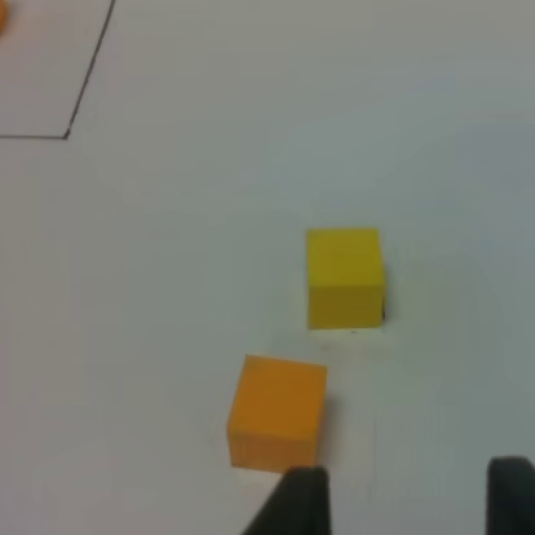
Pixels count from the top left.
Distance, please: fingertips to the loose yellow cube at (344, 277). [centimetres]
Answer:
That's about 28.6 cm.
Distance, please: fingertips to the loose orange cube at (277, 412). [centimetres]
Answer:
That's about 23.9 cm.
